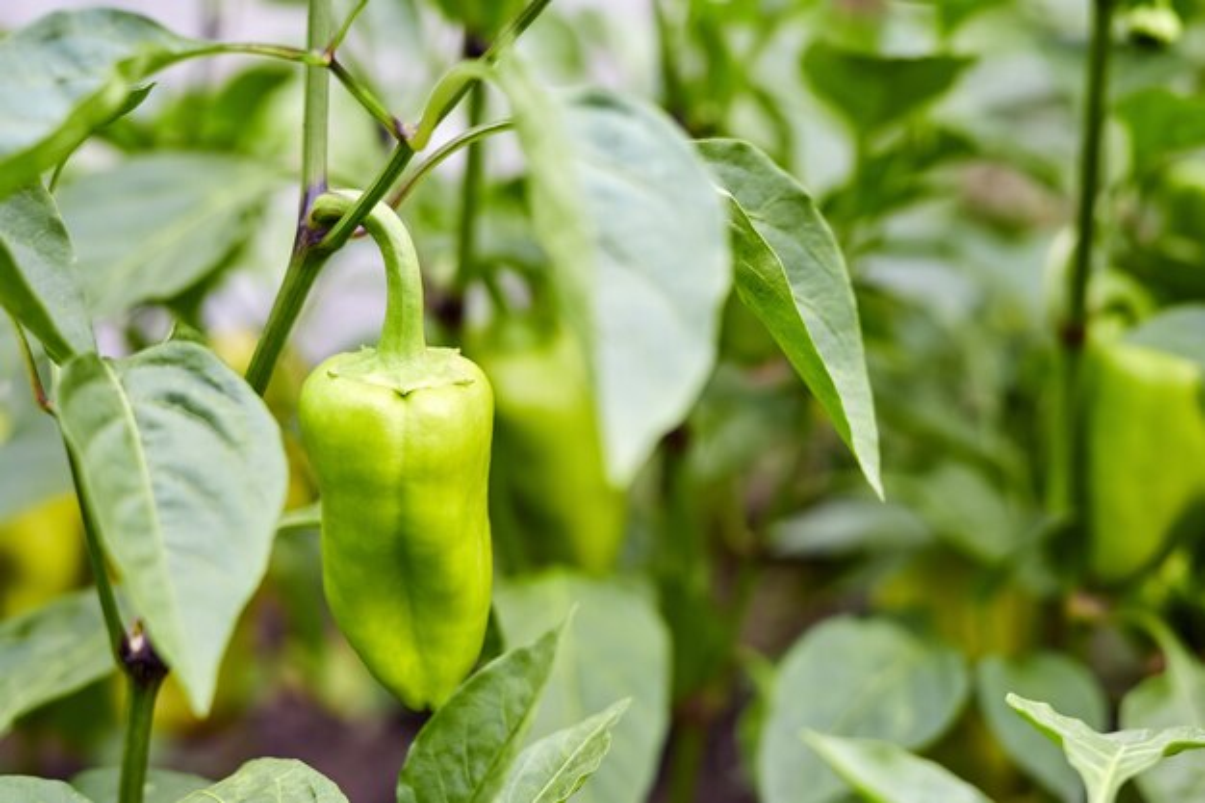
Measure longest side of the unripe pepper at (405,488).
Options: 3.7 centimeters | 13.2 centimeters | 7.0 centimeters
13.2 centimeters
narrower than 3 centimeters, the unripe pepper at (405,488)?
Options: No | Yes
No
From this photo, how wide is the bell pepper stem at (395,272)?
0.9 centimeters.
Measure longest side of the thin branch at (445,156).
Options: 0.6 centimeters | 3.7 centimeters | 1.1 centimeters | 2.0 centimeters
3.7 centimeters
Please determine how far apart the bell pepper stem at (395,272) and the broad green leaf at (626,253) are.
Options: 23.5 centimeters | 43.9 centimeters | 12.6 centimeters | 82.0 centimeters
12.6 centimeters
